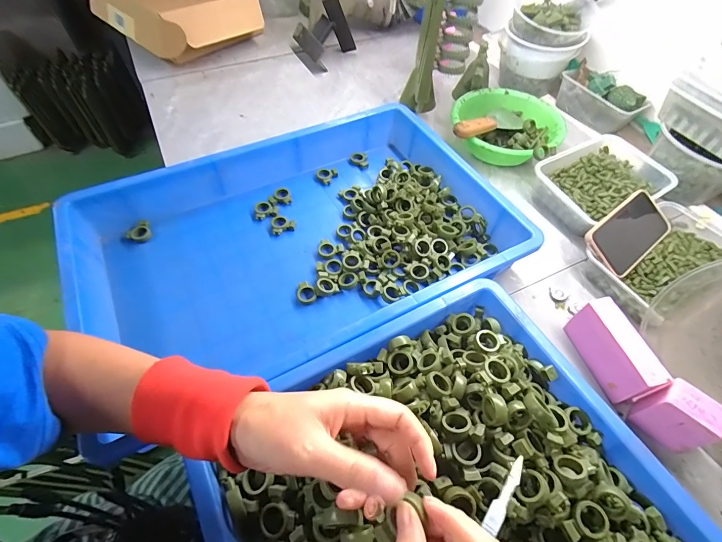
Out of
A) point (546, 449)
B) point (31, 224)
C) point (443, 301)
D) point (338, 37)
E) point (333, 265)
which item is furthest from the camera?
point (31, 224)

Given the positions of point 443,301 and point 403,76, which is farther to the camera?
point 403,76

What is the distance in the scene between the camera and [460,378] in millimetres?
357

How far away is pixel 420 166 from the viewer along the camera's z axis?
62.2cm

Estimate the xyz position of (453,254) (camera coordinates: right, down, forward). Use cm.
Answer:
(13.6, -2.5, 53.4)

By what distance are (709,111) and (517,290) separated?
15.85 inches

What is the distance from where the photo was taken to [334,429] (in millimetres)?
256

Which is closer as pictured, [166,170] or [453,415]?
[453,415]

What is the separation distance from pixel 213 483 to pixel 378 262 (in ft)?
1.065

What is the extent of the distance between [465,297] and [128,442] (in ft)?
1.221

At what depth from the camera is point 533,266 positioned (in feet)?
1.836

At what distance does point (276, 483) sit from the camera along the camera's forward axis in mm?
320

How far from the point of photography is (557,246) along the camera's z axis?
58.3 cm

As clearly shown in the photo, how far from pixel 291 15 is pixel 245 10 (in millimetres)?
205

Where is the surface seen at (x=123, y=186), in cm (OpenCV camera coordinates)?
(-33.8, -12.0, 51.5)

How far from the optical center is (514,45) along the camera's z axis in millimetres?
746

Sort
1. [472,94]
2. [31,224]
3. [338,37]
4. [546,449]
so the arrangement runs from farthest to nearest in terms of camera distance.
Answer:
[31,224] > [338,37] > [472,94] > [546,449]

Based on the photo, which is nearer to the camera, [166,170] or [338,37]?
[166,170]

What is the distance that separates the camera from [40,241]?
1.559 m

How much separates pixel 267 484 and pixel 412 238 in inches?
13.63

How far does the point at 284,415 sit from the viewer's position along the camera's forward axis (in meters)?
0.251

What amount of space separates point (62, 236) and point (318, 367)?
36.4cm

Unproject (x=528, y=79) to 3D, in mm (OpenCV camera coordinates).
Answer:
(362, -414, 785)
